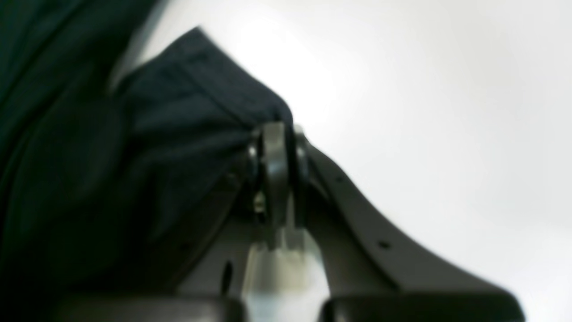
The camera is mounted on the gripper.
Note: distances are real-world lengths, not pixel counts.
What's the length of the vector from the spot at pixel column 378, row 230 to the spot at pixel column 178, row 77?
Looks like 4.8 inches.
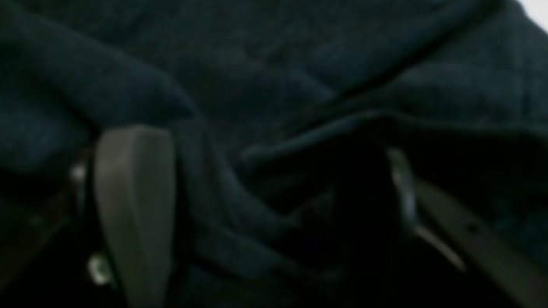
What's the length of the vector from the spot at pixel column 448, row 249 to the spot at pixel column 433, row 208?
Looks like 0.4 inches.
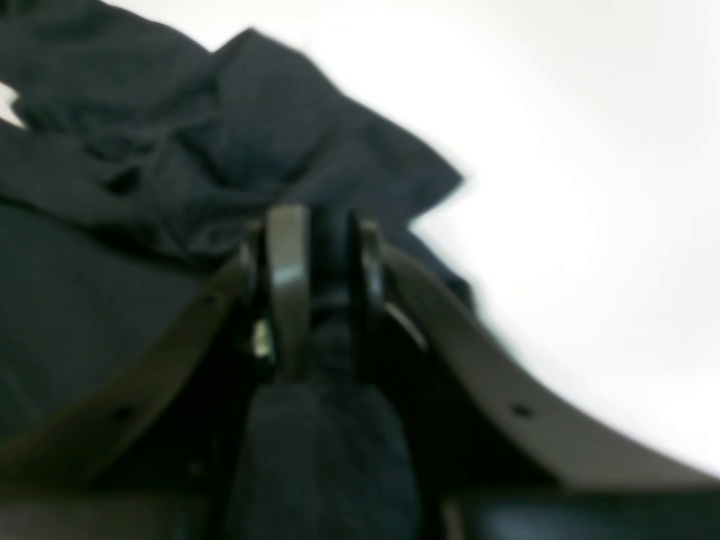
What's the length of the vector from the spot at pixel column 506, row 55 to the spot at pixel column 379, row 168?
Looks like 2.6 inches.
